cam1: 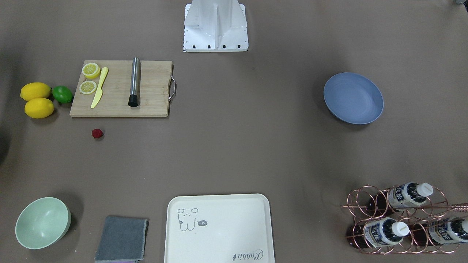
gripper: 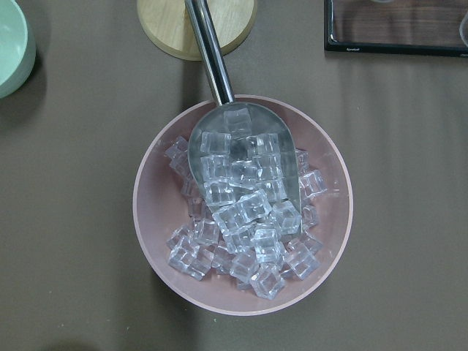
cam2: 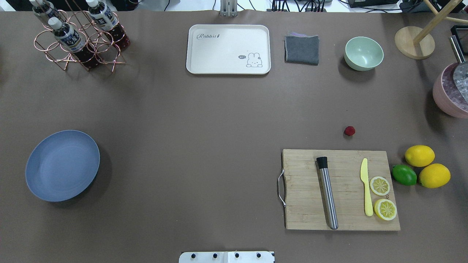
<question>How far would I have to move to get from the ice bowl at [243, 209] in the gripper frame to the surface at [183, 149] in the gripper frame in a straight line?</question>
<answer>I'd say 89 mm.</answer>
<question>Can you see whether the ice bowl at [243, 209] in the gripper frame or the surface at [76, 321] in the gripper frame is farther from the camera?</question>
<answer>Looks like the surface at [76, 321] in the gripper frame.</answer>
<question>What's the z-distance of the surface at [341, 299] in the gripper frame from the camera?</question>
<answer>The depth is 392 mm.</answer>
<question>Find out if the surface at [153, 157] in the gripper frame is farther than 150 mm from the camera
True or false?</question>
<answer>True</answer>
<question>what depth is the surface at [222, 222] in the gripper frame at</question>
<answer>Roughly 317 mm from the viewpoint.</answer>
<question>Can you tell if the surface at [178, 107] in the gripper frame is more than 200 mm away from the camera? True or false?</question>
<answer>True</answer>
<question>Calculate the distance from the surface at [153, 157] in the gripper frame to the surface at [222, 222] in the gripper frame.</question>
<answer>~89 mm</answer>
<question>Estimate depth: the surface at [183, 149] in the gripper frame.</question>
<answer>The camera is 343 mm from the surface at [183, 149] in the gripper frame.</answer>
